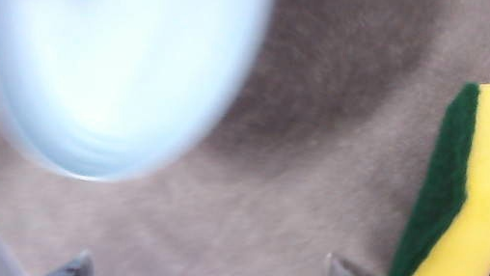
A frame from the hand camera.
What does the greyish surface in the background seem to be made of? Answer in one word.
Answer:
Fabric
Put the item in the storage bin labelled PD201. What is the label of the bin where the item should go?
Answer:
Bin PD201
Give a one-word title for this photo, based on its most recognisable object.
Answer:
Sponge
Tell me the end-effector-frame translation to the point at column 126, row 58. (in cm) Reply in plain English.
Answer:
The hand-frame displacement from the fingertips to the point at column 126, row 58 is 4.6 centimetres left, 4.9 centimetres up and 13.2 centimetres forward.
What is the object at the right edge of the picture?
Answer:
It is a yellow sponge with a dark green scouring side.
